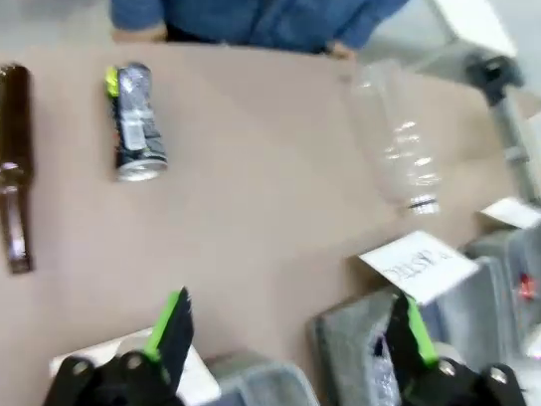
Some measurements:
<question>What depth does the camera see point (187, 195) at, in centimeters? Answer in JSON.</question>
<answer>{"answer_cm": 37.7}</answer>
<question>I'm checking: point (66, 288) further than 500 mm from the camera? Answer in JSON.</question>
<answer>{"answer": false}</answer>
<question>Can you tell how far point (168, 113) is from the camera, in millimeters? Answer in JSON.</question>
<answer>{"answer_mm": 389}</answer>
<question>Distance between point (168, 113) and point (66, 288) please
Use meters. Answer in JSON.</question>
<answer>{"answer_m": 0.217}</answer>
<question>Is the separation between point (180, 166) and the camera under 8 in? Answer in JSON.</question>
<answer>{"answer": false}</answer>
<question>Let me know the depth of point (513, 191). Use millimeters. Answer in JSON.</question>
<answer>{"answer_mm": 754}</answer>
